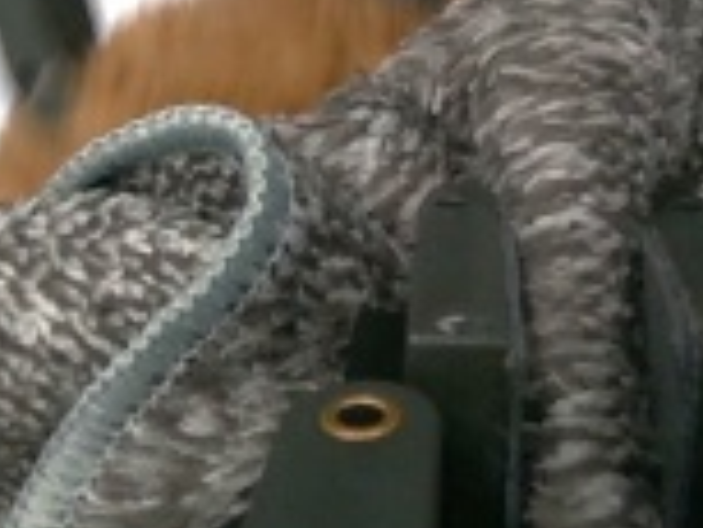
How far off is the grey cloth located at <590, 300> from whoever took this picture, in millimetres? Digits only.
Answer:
89
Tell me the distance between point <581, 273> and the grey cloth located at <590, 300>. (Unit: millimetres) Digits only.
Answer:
3
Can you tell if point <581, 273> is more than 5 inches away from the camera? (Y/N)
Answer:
N
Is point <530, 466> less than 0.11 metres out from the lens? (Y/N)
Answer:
Y
